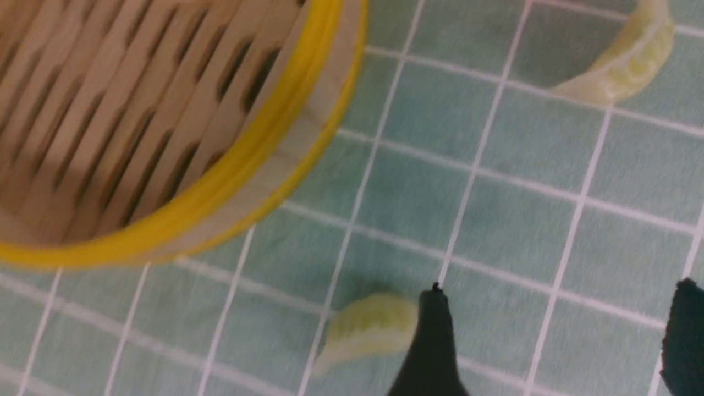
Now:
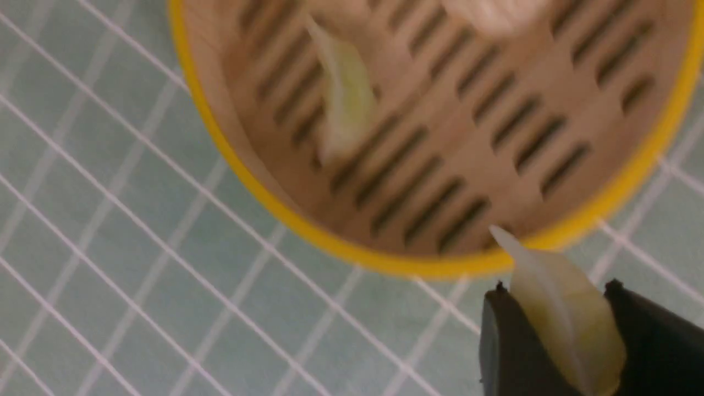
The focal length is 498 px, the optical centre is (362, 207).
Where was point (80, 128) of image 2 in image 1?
out of view
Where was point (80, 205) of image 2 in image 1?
out of view
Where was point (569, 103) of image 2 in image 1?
[251, 35]
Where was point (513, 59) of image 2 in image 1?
[189, 15]
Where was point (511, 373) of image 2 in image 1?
on the gripper
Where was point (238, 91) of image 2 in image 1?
out of view
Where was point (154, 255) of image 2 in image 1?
out of view
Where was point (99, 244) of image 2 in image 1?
out of view
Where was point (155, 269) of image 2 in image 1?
out of view
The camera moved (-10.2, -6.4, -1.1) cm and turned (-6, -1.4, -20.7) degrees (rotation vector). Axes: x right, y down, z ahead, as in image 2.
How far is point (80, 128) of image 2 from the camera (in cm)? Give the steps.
Match in image 1: out of view, so can't triangulate
Estimated depth: about 30.7 cm
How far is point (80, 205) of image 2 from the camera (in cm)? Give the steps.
Match in image 1: out of view, so can't triangulate
Estimated depth: about 30.8 cm
